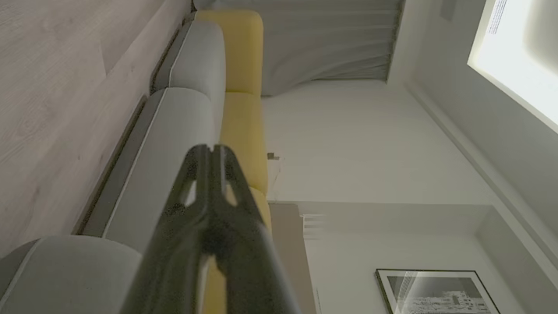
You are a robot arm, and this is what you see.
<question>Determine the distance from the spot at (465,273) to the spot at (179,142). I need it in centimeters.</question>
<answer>217.1 cm.</answer>
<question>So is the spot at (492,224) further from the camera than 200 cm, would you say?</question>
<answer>Yep.</answer>
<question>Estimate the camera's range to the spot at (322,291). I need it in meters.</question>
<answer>2.484 m.</answer>
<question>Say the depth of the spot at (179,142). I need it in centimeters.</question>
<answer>145.2 cm.</answer>
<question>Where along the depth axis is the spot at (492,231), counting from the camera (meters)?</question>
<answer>2.849 m.</answer>
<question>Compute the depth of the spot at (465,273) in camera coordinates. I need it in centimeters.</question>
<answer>272.3 cm.</answer>
